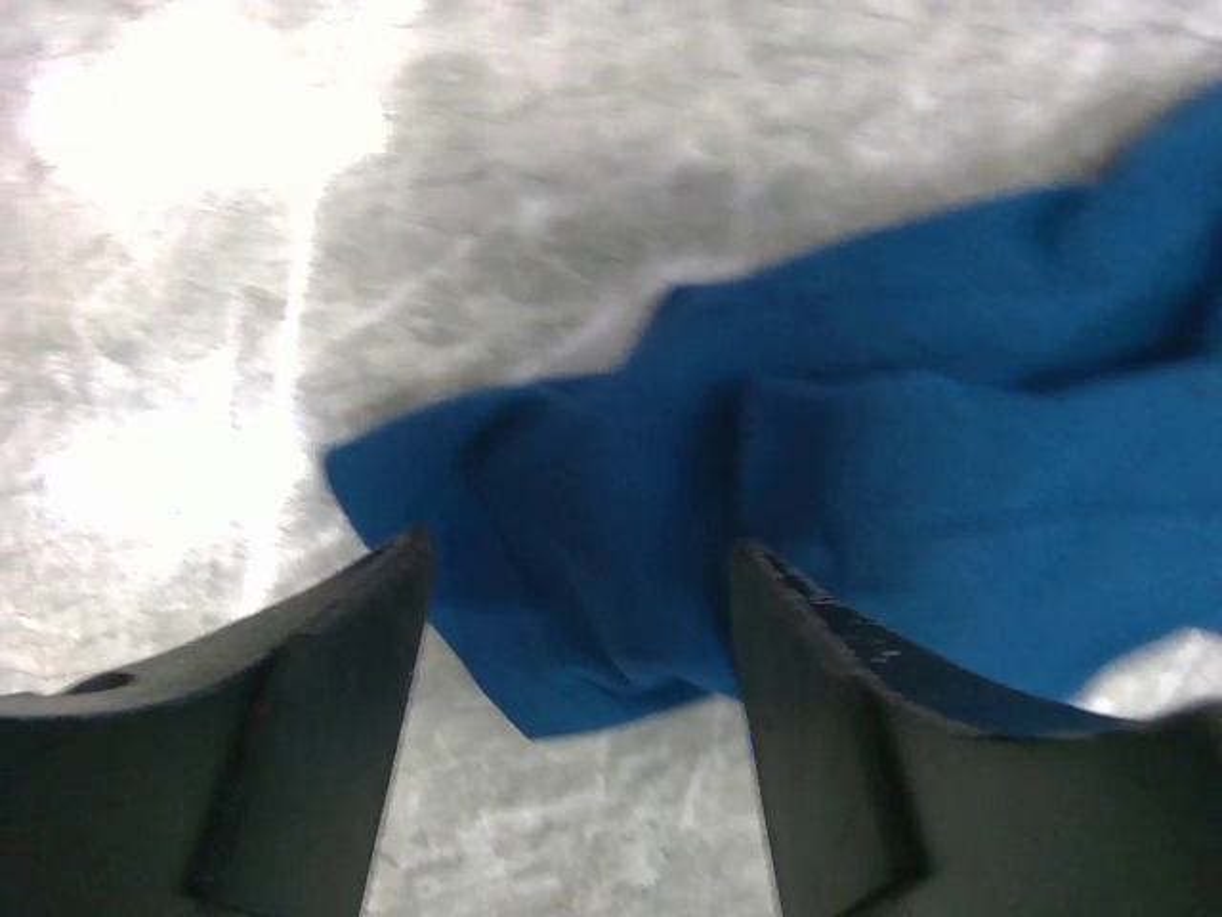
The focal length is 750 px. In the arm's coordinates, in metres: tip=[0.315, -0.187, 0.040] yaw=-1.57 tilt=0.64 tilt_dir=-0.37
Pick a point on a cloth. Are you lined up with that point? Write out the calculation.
Cloth: pixel (957, 409)
Where the gripper would land if it went straight down: (574, 544)
Error right in the picture ≈ 0.068 m
Error up in the picture ≈ 0.030 m
Picture right, in the arm's axes = (cos(yaw), sin(yaw)) = (cos(-1.57), sin(-1.57)) = (0.001, -1.000)
Picture up, in the arm's axes = (-sin(yaw), cos(yaw)) = (1.000, 0.001)
Move = error right · picture right + error up · picture up = 0.068 · (0.001, -1.000) + 0.030 · (1.000, 0.001) = (0.030, -0.068) m
New position = tip + move = (0.315, -0.187) + (0.030, -0.068) = (0.345, -0.255) m
Distance to move = √(0.030² + (-0.068)²) = 0.074 m
Lined up (within 0.02 m)? 0.074 ≥ 0.02, so no
